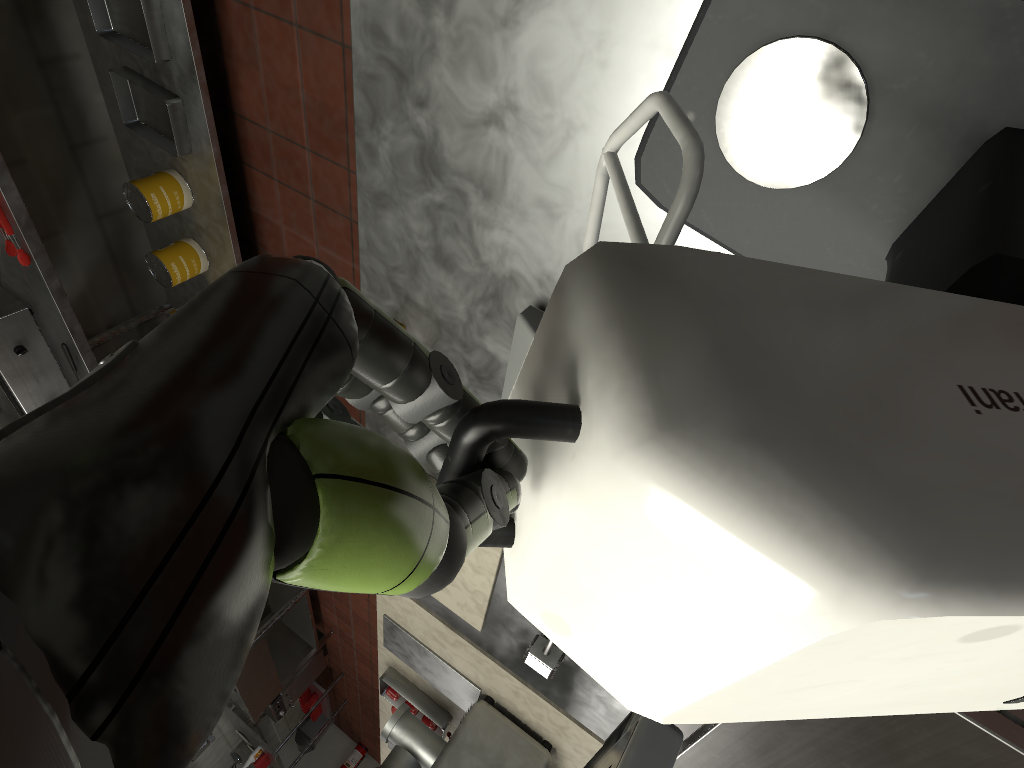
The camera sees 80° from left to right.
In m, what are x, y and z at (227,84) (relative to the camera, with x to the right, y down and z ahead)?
(-1.050, -1.105, 2.243)

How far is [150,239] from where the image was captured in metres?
2.719

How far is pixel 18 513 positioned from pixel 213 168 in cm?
243.5

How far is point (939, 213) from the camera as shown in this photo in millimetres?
414

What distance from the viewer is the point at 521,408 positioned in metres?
0.161

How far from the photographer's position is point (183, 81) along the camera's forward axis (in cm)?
197.3

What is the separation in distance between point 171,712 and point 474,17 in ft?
2.190

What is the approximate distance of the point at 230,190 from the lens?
2605 mm

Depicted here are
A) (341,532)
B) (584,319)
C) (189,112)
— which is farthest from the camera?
(189,112)

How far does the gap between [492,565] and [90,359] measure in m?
1.690

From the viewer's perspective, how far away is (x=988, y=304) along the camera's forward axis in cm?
21.9

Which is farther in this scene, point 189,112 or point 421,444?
point 189,112

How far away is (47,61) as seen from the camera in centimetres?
214.3

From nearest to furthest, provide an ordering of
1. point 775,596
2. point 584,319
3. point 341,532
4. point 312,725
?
point 341,532
point 775,596
point 584,319
point 312,725

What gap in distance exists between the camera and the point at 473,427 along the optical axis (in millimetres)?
161

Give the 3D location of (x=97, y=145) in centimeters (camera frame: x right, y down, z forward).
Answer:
(-164.6, -94.7, 241.5)

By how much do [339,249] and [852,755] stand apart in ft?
7.335

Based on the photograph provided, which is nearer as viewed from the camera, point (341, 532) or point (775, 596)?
point (341, 532)

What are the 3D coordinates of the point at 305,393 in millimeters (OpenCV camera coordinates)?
(-36, 2, 107)

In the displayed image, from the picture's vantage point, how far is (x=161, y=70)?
2.006 metres

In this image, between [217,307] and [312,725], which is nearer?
[217,307]

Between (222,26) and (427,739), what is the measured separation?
92.34 inches

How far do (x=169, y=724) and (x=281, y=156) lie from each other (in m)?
2.540
